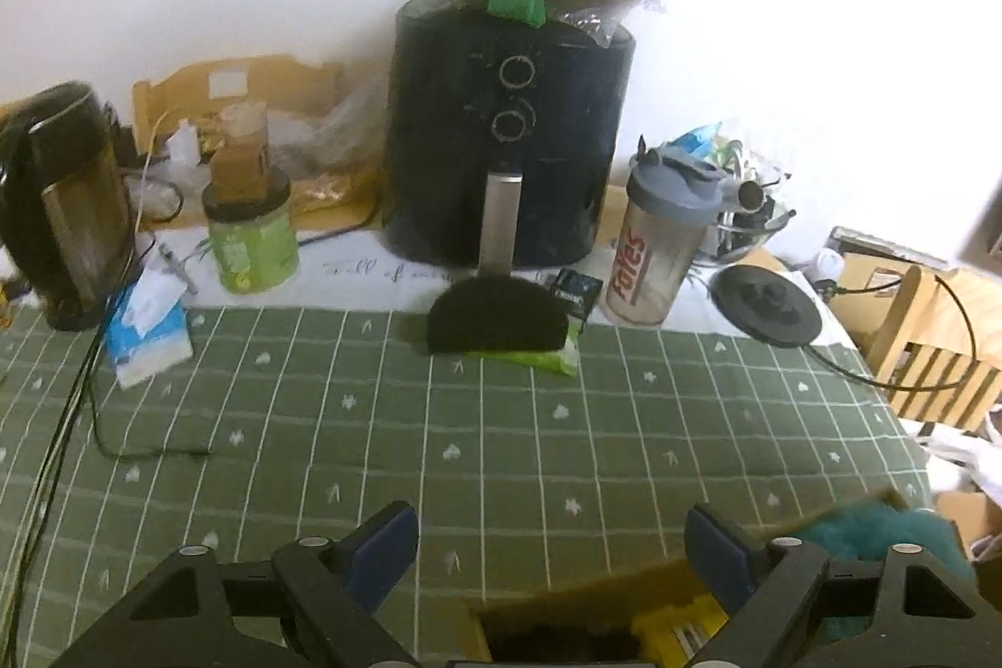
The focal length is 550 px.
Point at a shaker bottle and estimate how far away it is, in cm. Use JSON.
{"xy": [673, 191], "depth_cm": 44.7}
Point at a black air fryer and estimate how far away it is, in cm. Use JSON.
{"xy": [484, 91], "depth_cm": 43.2}
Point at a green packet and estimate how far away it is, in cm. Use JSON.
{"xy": [575, 288], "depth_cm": 56.3}
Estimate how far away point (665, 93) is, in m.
0.772
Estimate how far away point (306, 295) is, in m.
0.527
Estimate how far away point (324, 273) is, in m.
0.552
